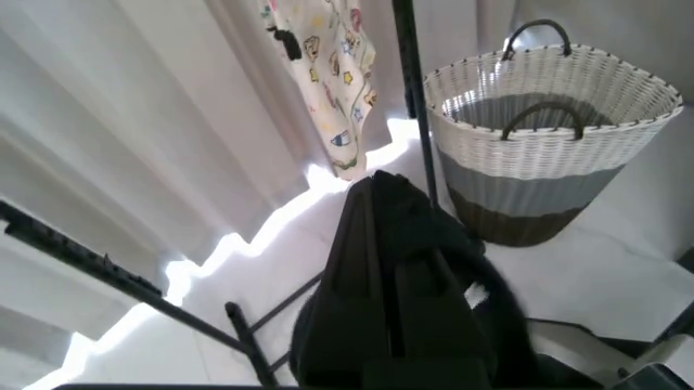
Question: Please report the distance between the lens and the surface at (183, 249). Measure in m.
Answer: 1.21 m

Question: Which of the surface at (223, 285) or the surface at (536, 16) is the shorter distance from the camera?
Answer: The surface at (223, 285)

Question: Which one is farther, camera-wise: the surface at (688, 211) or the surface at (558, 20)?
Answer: The surface at (558, 20)

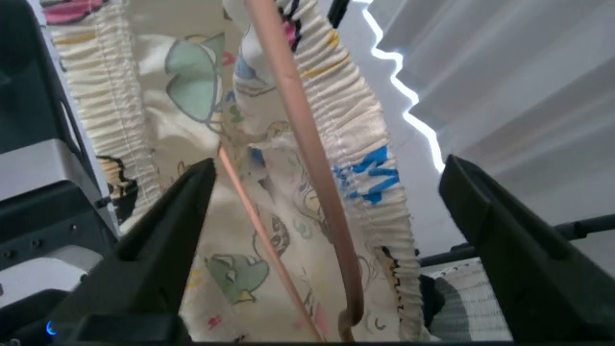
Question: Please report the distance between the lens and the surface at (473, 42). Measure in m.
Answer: 1.02 m

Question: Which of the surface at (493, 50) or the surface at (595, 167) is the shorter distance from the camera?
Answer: The surface at (595, 167)

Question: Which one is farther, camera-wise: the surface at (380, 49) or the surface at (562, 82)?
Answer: The surface at (380, 49)

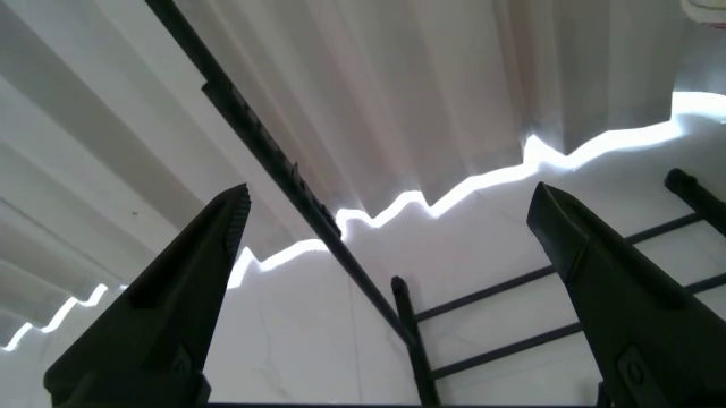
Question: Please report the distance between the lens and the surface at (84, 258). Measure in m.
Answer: 1.11 m

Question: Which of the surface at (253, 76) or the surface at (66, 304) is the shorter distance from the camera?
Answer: The surface at (253, 76)

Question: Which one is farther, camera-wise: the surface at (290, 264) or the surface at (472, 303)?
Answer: The surface at (290, 264)

